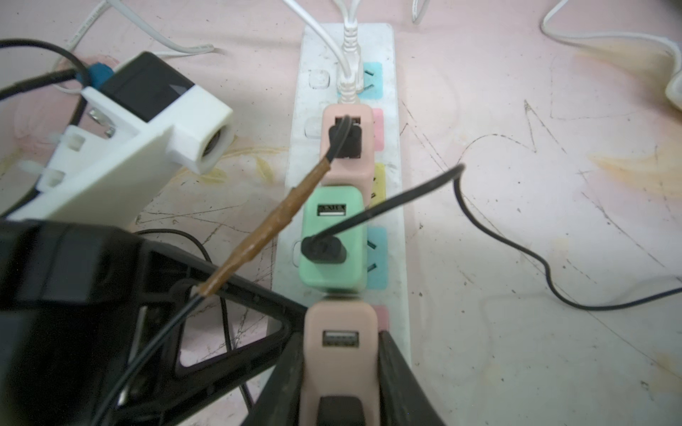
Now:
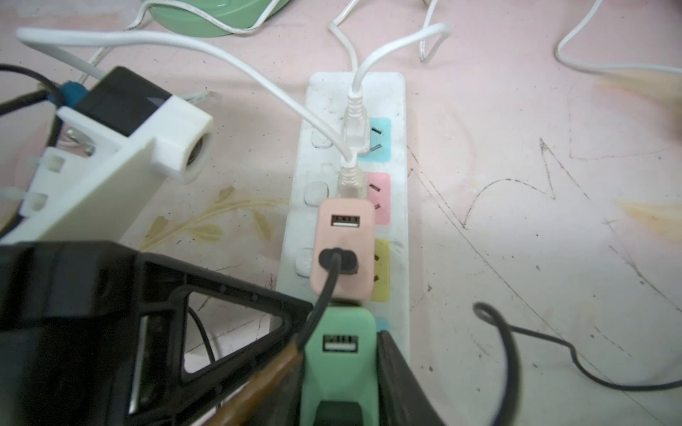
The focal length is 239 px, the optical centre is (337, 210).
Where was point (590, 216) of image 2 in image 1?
[566, 167]
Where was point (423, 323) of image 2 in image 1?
[414, 256]
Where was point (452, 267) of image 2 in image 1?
[442, 208]
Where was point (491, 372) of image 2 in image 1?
[474, 297]
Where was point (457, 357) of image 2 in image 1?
[445, 284]
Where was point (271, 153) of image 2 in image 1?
[273, 105]
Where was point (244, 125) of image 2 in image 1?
[247, 80]
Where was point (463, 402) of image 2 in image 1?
[448, 322]
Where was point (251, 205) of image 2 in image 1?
[254, 151]
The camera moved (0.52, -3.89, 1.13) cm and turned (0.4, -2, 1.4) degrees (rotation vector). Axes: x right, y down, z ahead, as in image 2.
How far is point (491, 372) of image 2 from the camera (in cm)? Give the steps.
Same point in image 1: (474, 297)
Lens distortion: small, but non-square pixels can throw off triangulation
Depth ≈ 14.6 cm
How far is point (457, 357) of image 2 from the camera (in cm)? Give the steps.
Same point in image 1: (445, 284)
Lens distortion: small, but non-square pixels can throw off triangulation
Depth ≈ 15.0 cm
